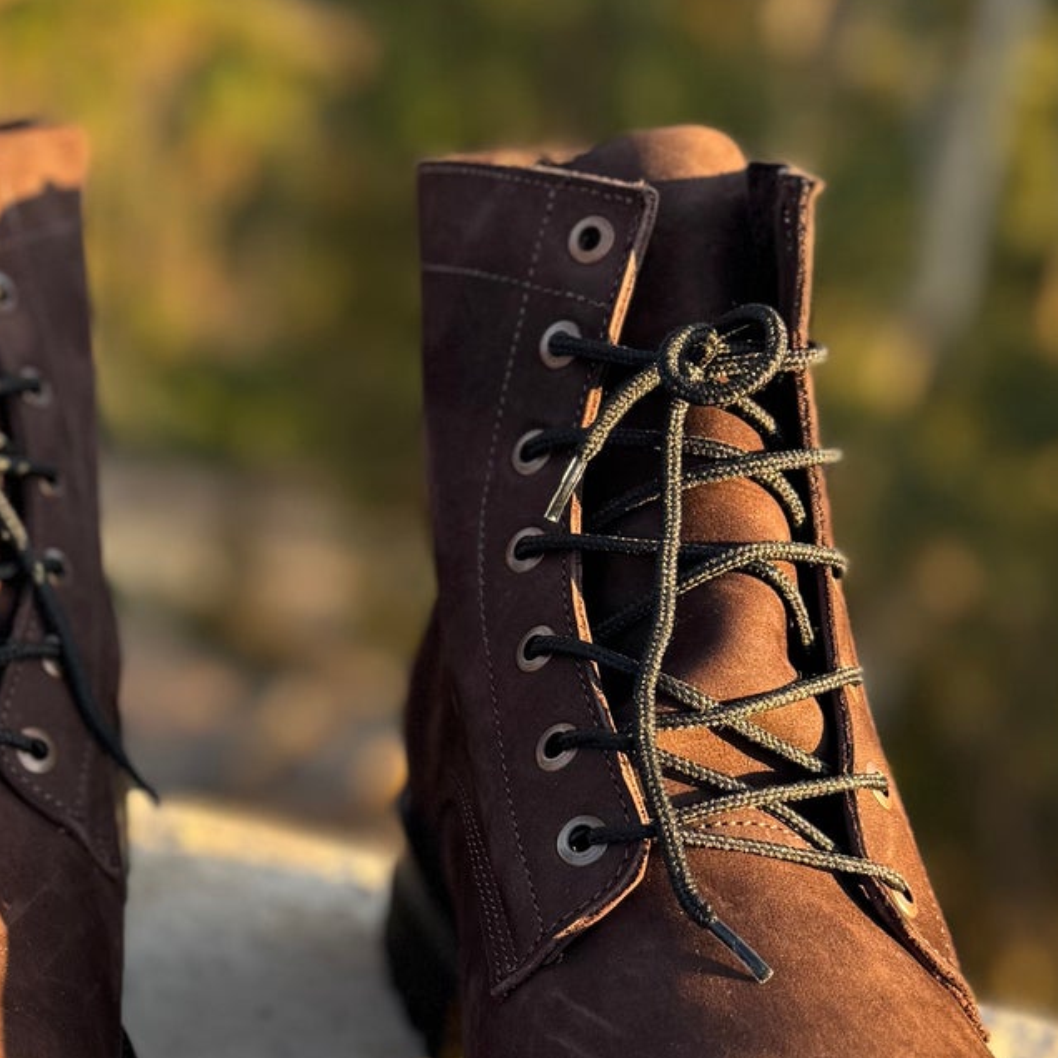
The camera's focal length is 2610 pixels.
Q1. What depth would a depth sensor at the camera report for the brown suede boot located at (724,1002), in m?
A1. 0.431 meters

Q2. Tell me the distance between the camera and the shoelace located at (672,579). I need it in m.
A2. 0.475 meters

Q3. From where this photo was taken, how far away is point (672,494), in m?
A3. 0.480 meters

Q4. How far off is point (22,233) from the shoelace located at (672,579), in m?
A4. 0.178 meters

